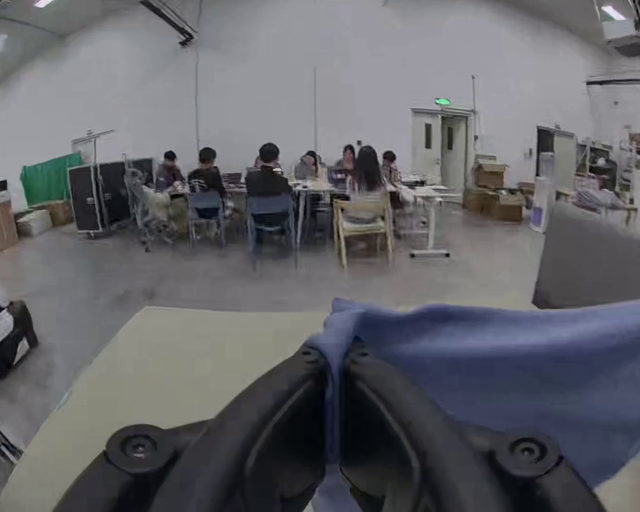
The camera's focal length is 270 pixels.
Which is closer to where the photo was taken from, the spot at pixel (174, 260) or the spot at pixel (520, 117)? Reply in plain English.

Of the spot at pixel (174, 260) and the spot at pixel (520, 117), the lower depth value goes to the spot at pixel (174, 260).

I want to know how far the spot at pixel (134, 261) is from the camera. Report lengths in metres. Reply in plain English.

From the look of it, the spot at pixel (134, 261) is 3.08 m from the camera.

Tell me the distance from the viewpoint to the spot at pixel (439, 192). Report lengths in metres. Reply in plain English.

Looking through the camera, the spot at pixel (439, 192) is about 2.79 m away.

